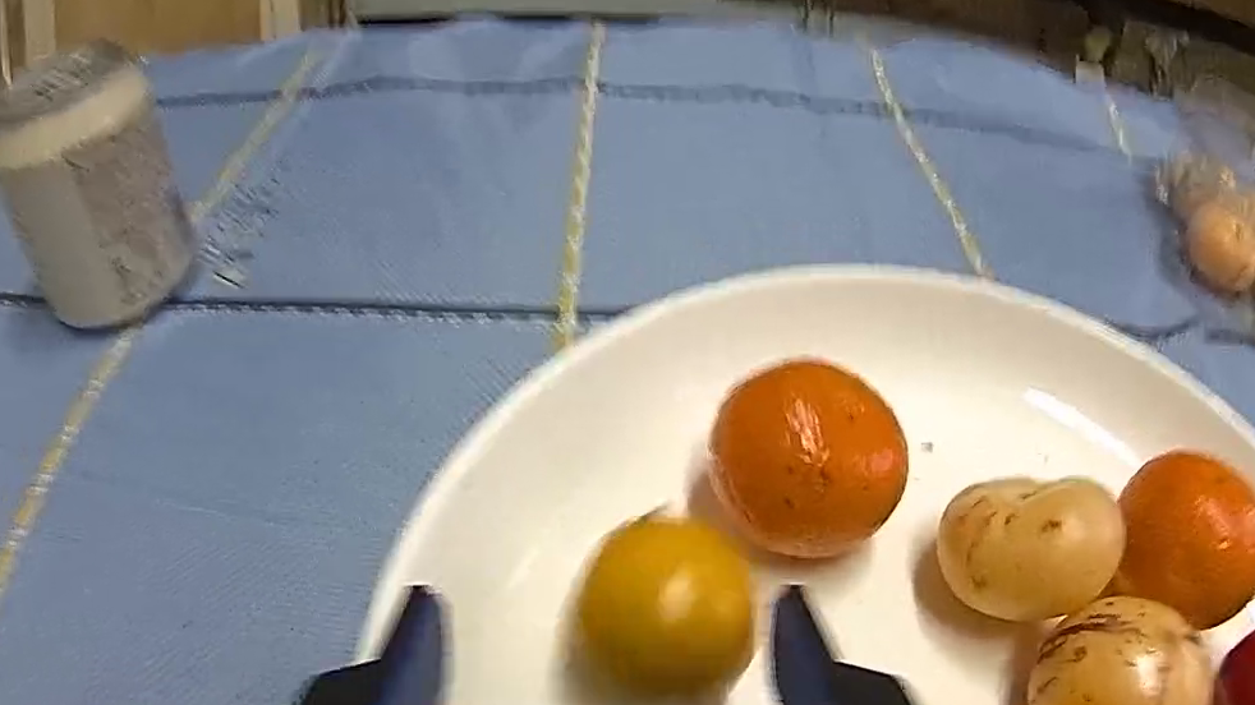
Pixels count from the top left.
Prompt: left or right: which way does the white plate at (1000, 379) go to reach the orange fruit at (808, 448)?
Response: Left.

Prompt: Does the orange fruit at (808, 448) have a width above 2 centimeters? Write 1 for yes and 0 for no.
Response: 1

